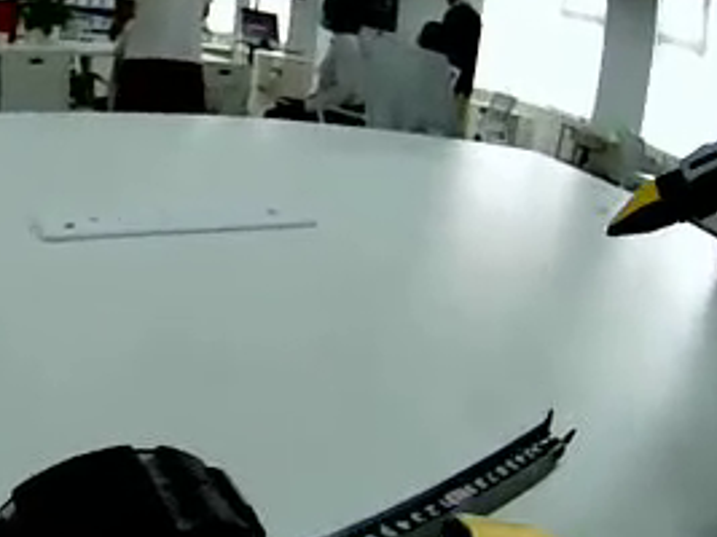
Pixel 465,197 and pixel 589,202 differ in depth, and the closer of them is pixel 465,197.
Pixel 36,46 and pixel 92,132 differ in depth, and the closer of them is pixel 92,132.
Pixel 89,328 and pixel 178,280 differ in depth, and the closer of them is pixel 89,328.
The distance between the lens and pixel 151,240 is 0.468 m.
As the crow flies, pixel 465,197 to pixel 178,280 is 0.600 m.
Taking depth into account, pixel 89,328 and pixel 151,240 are 0.161 m apart.
